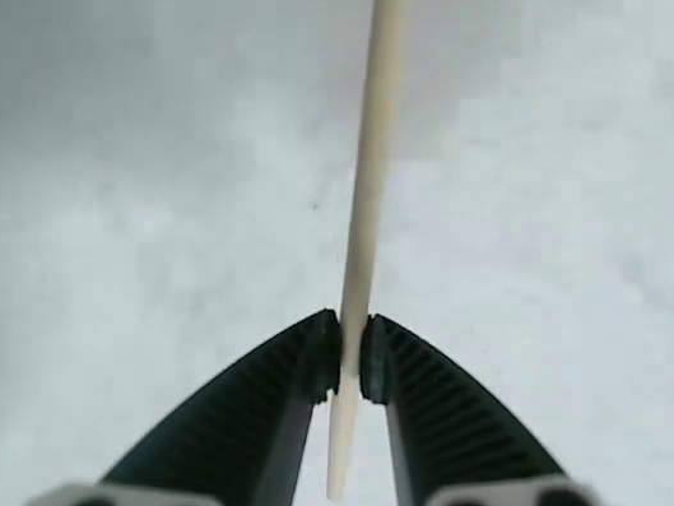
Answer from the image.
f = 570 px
Which sits closer to the camera, the surface at (544,348) or the surface at (579,37), in this frame?
the surface at (579,37)
Which sits closer to the camera, the surface at (577,440) or the surface at (306,282), in this frame?
the surface at (306,282)
Which sits closer to the camera, the surface at (223,137) or the surface at (607,425), in this frame?
the surface at (223,137)
